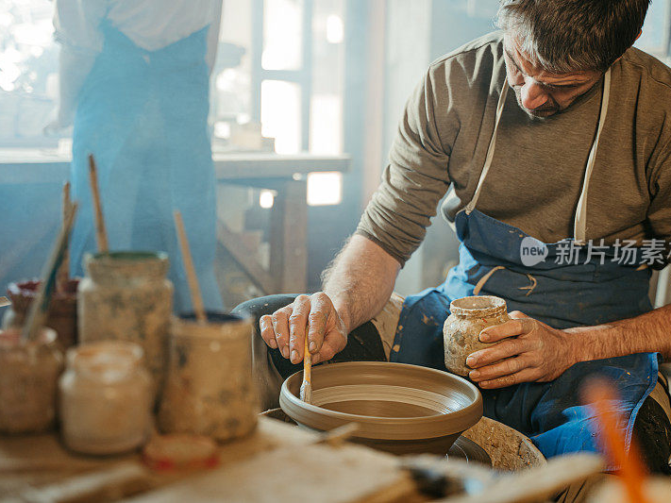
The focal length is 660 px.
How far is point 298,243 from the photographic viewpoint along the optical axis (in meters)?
3.61

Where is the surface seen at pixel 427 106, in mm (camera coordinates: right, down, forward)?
(250, -396, 1796)

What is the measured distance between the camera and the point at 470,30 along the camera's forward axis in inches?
164

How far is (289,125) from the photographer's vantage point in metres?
4.54

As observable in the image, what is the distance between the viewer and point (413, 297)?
1805 millimetres

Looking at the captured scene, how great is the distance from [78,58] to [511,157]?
1565 mm

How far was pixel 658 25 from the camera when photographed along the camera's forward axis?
11.4 feet

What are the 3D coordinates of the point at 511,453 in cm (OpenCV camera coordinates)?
(34, 39, 128)

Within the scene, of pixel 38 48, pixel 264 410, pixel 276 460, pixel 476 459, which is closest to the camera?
pixel 276 460

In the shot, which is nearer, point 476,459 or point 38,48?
point 476,459

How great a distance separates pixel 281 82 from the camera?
173 inches

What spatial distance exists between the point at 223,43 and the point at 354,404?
279 cm

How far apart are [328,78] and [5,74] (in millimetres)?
2247

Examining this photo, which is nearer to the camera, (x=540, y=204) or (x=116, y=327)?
(x=116, y=327)

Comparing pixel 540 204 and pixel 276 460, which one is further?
pixel 540 204

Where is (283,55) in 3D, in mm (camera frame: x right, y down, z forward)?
(-343, -1299, 4385)

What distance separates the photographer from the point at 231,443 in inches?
27.7

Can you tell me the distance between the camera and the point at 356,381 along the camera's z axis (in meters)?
1.36

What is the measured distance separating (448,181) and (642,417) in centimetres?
82

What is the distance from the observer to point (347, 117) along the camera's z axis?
185 inches

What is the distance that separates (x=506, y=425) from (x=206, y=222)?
1.75m

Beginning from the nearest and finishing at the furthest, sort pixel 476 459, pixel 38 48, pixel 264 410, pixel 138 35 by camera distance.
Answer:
pixel 476 459
pixel 264 410
pixel 138 35
pixel 38 48

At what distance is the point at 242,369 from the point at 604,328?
1135 mm
